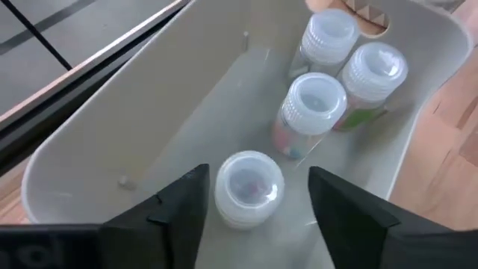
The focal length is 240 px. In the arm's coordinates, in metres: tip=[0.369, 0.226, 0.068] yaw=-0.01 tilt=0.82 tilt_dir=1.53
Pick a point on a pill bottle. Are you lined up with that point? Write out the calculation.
Pill bottle: pixel (249, 186)
Spot straight below the gripper: (260, 185)
Gap right in the picture ≈ -0.005 m
Gap up in the picture ≈ 0.001 m
Picture right, in the arm's axes = (cos(yaw), sin(yaw)) = (cos(-0.01), sin(-0.01)) = (1.000, -0.010)
Picture up, in the arm's axes = (-sin(yaw), cos(yaw)) = (0.010, 1.000)
Move = gap right × picture right + gap up × picture up = -0.005 × (1.000, -0.010) + 0.001 × (0.010, 1.000) = (-0.005, 0.001) m
New position = tip + move = (0.369, 0.226) + (-0.005, 0.001) = (0.364, 0.227) m
Length of the move = √((-0.005)² + 0.001²) = 0.005 m
Lined up (within 0.02 m)? 0.005 < 0.02, so yes
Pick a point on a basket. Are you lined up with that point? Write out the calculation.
Basket: pixel (112, 134)
Spot straight below the gripper: (260, 185)
Gap right in the picture ≈ -0.079 m
Gap up in the picture ≈ 0.027 m
Picture right, in the arm's axes = (cos(yaw), sin(yaw)) = (cos(-0.01), sin(-0.01)) = (1.000, -0.010)
Picture up, in the arm's axes = (-sin(yaw), cos(yaw)) = (0.010, 1.000)
Move = gap right × picture right + gap up × picture up = -0.079 × (1.000, -0.010) + 0.027 × (0.010, 1.000) = (-0.079, 0.028) m
New position = tip + move = (0.369, 0.226) + (-0.079, 0.028) = (0.290, 0.254) m
Length of the move = √((-0.079)² + 0.028²) = 0.084 m
Lined up (within 0.02 m)? 0.084 ≥ 0.02, so no
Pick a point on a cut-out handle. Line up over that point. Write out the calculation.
Cut-out handle: pixel (370, 18)
Spot straight below the gripper: (260, 185)
Gap right in the picture ≈ 0.120 m
Gap up in the picture ≈ 0.181 m
Picture right, in the arm's axes = (cos(yaw), sin(yaw)) = (cos(-0.01), sin(-0.01)) = (1.000, -0.010)
Picture up, in the arm's axes = (-sin(yaw), cos(yaw)) = (0.010, 1.000)
Move = gap right × picture right + gap up × picture up = 0.120 × (1.000, -0.010) + 0.181 × (0.010, 1.000) = (0.122, 0.180) m
New position = tip + move = (0.369, 0.226) + (0.122, 0.180) = (0.491, 0.406) m
Length of the move = √(0.122² + 0.180²) = 0.217 m
Lined up already (within 0.02 m)? 0.217 ≥ 0.02, so no
